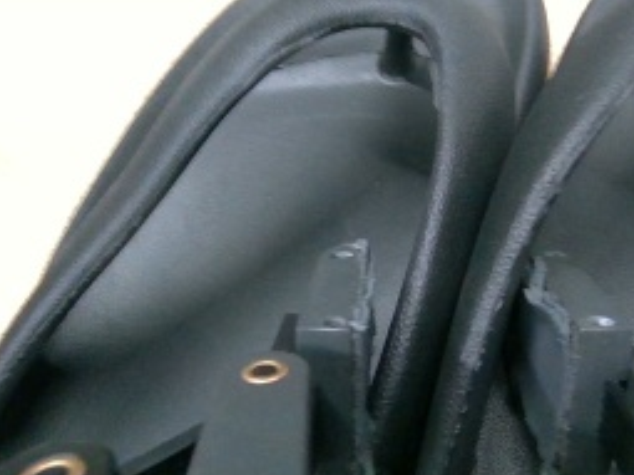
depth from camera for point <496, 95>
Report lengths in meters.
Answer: ~0.104 meters
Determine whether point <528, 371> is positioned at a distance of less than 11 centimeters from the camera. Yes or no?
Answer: Yes
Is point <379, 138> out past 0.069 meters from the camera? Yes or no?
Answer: Yes
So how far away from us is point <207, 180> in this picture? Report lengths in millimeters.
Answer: ~181 millimeters
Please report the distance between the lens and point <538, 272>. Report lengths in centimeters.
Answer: ~8.9 centimeters
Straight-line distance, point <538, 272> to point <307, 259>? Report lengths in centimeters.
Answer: ~8.4 centimeters
